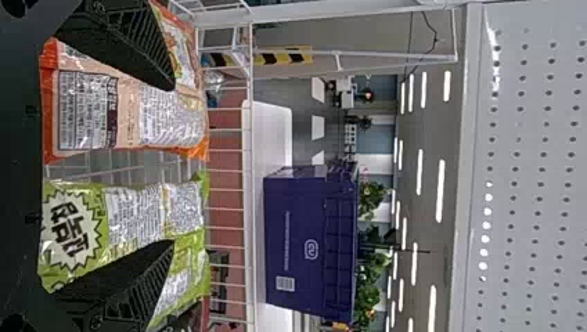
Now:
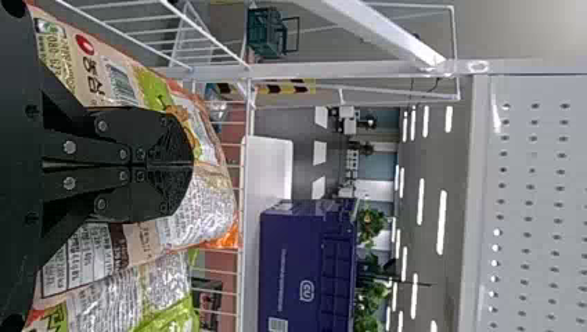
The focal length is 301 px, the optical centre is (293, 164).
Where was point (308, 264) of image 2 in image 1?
[311, 224]
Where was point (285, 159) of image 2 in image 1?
[285, 127]
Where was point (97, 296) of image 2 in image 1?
[127, 207]
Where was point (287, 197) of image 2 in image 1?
[288, 164]
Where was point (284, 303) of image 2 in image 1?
[290, 263]
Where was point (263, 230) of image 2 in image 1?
[267, 196]
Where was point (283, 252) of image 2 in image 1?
[287, 214]
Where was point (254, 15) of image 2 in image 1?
out of view
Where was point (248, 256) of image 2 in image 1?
[253, 219]
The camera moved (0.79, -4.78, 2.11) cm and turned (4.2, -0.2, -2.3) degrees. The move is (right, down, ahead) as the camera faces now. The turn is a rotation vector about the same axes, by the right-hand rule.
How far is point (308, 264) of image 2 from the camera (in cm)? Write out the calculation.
Same point in image 1: (311, 224)
Lens distortion: small
Corrected for the turn = (311, 224) rotated by (-4.2, 0.2, 2.3) degrees = (309, 248)
Shift in y = 248 - 264 = -16 px
Pixels from centre = 248 - 164 = 84 px
Depth = (focal length * move down - pixels from centre * move ahead) / shift = (301 * (-4.78) - 84 * 2.11) / (-16) = (-1438.78 - 177.24) / (-16) = -1616.02 / (-16) = 101.0 cm
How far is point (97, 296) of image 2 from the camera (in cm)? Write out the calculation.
Same point in image 1: (127, 207)
Lens distortion: small
Corrected for the turn = (127, 207) rotated by (-4.2, 0.2, 2.3) degrees = (124, 223)
Shift in y = 223 - 296 = -73 px
Pixels from centre = 223 - 164 = 59 px
Depth = (focal length * move down - pixels from centre * move ahead) / shift = (301 * (-4.78) - 59 * 2.11) / (-73) = (-1438.78 - 124.49) / (-73) = -1563.27 / (-73) = 21.4 cm
